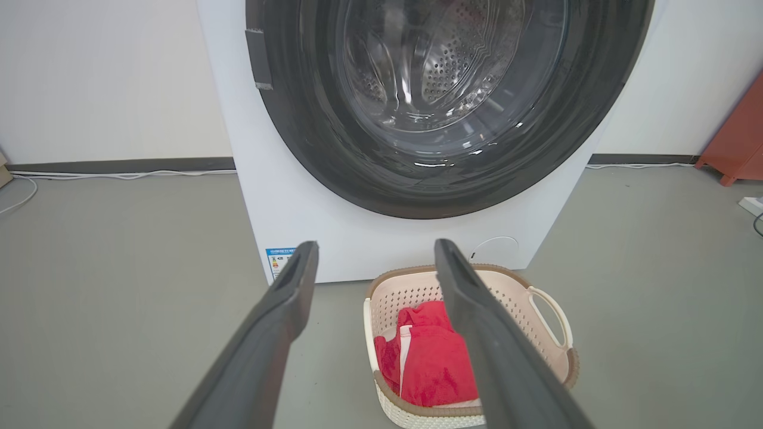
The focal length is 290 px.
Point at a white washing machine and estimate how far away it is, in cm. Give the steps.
Position in the image: (417, 108)
Edges: (230, 141), (597, 141)
Size in pixels = 597 - 230 = 367 px
True size: about 58.7 cm
Distance = focal length * true size / size in pixels = 290 * 58.7 / 367 = 46.4 cm
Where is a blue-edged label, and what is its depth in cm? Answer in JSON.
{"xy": [279, 255], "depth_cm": 56.0}
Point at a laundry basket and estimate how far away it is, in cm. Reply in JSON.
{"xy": [403, 288], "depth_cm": 51.5}
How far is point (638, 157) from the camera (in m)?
1.136
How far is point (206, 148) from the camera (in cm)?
97.3
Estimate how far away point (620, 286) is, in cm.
68.6
